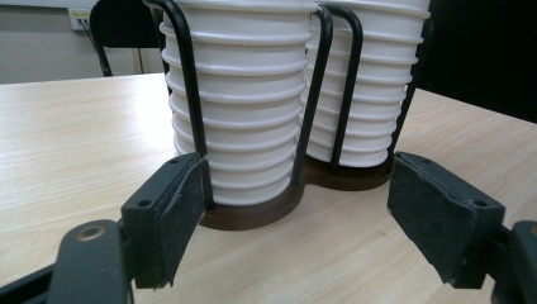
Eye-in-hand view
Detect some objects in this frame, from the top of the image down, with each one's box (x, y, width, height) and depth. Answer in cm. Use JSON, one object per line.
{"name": "white ribbed cup stack", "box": [161, 0, 156, 205], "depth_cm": 13.3}
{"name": "white ribbed cup stack", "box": [305, 0, 124, 167], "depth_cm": 17.5}
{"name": "black chair", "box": [90, 0, 75, 77], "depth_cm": 86.1}
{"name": "black wire cup holder", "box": [143, 0, 275, 231], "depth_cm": 22.6}
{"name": "white wall outlet", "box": [68, 8, 23, 22], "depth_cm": 118.3}

